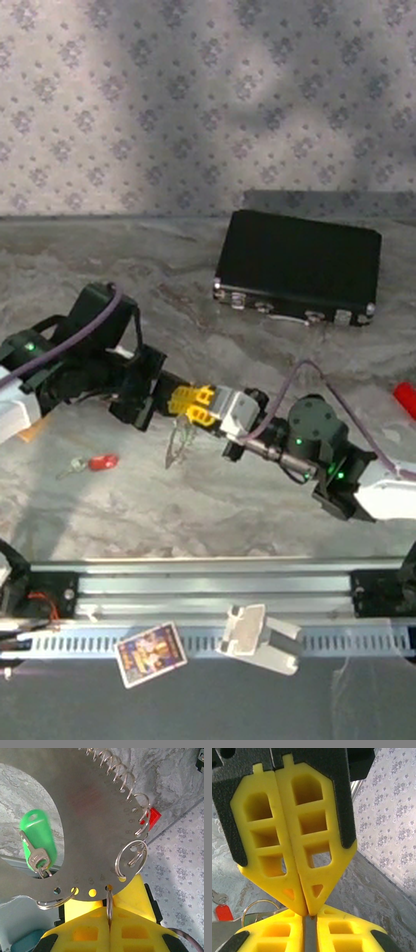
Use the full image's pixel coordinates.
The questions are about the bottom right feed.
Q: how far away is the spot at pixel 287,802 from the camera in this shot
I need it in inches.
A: 2.4
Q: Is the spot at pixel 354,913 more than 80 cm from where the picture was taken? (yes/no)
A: no
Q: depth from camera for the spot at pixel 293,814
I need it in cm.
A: 6.2
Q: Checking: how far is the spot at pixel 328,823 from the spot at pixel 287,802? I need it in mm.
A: 17
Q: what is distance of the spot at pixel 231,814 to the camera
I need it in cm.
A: 6.1
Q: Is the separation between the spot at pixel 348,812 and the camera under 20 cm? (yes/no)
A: yes
